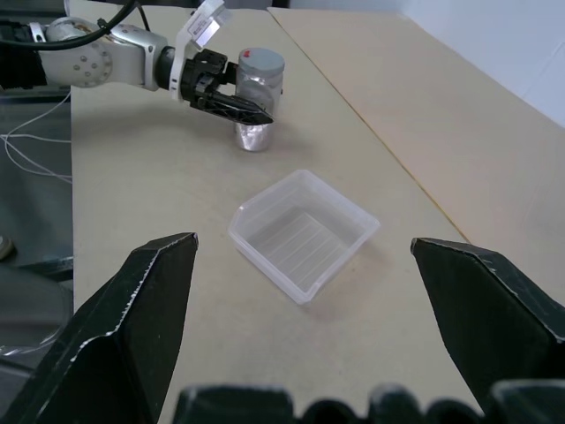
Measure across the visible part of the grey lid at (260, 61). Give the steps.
True size: about 4.7 cm
Opposite edges: (239, 58), (283, 66)
Apparent size = sqrt((283 - 239)^2 + (66 - 58)^2) = 45 px
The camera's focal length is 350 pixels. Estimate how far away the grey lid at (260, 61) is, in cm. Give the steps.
Depth = focal length * true size / apparent size = 350 * 4.7 / 45 = 36.6 cm
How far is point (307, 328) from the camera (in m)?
0.29
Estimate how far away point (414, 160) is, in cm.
47.0
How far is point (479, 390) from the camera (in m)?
0.07
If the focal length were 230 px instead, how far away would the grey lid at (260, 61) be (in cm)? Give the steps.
Depth = focal length * true size / apparent size = 230 * 4.7 / 45 = 24.0 cm
